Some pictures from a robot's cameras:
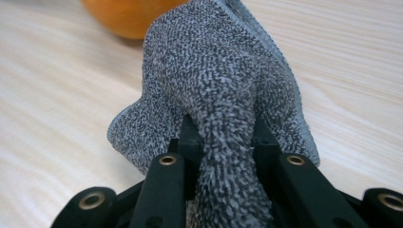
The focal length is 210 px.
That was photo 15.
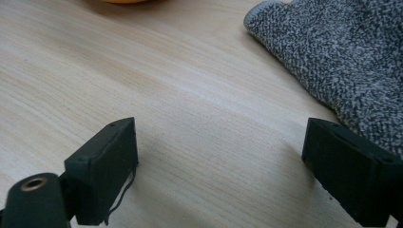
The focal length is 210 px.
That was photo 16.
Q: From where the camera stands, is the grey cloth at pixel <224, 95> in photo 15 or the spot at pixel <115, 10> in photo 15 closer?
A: The grey cloth at pixel <224, 95> in photo 15.
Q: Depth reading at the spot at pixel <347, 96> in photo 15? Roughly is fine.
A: 0.18 metres.
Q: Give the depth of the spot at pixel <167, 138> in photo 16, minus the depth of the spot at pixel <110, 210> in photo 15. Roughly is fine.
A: 0.05 metres.
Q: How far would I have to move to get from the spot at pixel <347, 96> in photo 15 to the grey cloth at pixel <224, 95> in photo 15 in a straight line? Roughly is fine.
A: 0.15 metres.
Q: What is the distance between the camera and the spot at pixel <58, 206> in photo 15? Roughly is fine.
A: 0.15 metres.
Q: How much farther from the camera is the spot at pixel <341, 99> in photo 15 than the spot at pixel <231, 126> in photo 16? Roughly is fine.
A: 0.07 metres.
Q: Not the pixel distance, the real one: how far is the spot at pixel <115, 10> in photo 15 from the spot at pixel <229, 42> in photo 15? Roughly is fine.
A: 0.13 metres.
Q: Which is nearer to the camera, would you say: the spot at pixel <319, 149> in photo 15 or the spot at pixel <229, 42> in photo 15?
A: The spot at pixel <229, 42> in photo 15.
